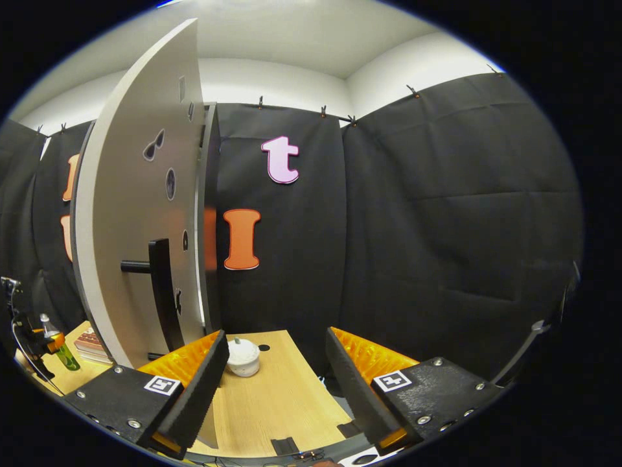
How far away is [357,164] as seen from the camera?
39.2 centimetres

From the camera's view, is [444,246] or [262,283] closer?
[444,246]

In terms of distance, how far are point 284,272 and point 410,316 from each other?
0.774 ft

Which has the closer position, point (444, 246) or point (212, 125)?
point (212, 125)

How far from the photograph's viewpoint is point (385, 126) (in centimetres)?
31.9

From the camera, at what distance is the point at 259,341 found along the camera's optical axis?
0.989 feet

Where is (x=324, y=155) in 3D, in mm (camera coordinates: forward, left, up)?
(384, -33, 174)

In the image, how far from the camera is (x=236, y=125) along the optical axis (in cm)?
31.0

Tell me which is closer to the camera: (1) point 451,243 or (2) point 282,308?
(1) point 451,243

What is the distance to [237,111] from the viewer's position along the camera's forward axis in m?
0.311

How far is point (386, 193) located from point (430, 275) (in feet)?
0.552

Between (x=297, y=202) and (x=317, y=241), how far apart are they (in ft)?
0.295

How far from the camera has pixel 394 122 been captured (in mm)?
298

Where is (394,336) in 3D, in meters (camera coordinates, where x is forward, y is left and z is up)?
(0.303, -0.155, -0.198)

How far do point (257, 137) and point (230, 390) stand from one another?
43.9 centimetres

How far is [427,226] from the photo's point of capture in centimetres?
27.1

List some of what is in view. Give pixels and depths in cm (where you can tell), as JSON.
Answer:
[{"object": "small white pot", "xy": [243, 357], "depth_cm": 18.7}, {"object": "door", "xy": [142, 220]}]

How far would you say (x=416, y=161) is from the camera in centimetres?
27.5
